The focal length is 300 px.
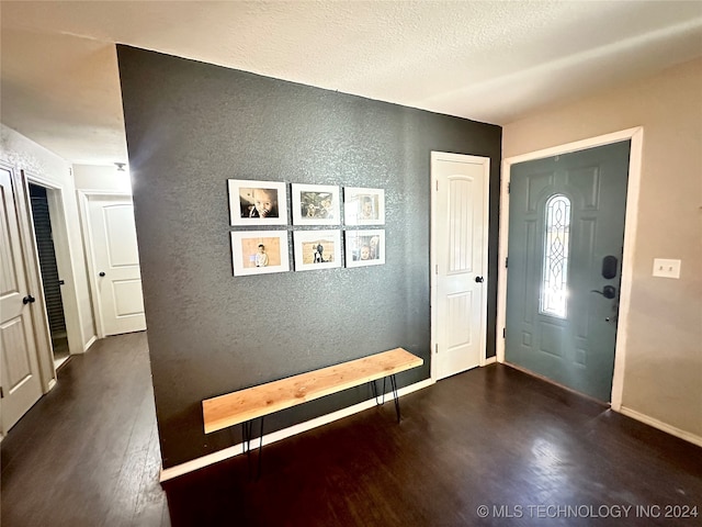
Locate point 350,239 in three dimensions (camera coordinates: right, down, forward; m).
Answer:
(0.00, -0.18, 2.30)

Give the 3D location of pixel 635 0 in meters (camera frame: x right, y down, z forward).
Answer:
(1.26, -1.16, 1.34)

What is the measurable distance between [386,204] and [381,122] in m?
0.64

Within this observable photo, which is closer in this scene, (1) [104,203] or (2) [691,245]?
(2) [691,245]

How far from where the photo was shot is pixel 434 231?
8.83 feet

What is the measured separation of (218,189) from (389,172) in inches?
51.5

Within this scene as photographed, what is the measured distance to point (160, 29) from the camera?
144cm

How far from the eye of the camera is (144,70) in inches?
63.4

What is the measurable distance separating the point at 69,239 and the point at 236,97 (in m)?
3.29

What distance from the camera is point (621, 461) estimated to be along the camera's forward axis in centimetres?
184

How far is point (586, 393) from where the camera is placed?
2.54 metres

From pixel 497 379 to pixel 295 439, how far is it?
1947 mm

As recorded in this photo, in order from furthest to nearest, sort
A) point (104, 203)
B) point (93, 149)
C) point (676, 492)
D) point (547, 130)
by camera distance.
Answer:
1. point (104, 203)
2. point (93, 149)
3. point (547, 130)
4. point (676, 492)

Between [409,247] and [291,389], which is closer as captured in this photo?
[291,389]

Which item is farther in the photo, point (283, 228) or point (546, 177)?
point (546, 177)

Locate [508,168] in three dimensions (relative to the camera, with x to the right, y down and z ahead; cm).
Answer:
(155, -93, 296)

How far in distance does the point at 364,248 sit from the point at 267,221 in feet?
2.57

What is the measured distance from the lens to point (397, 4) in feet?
4.41

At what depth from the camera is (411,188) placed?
257 centimetres

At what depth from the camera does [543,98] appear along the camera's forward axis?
92.7 inches

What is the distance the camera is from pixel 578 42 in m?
1.64

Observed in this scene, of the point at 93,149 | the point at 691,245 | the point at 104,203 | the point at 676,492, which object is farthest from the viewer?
the point at 104,203

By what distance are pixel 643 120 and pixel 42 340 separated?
5210mm
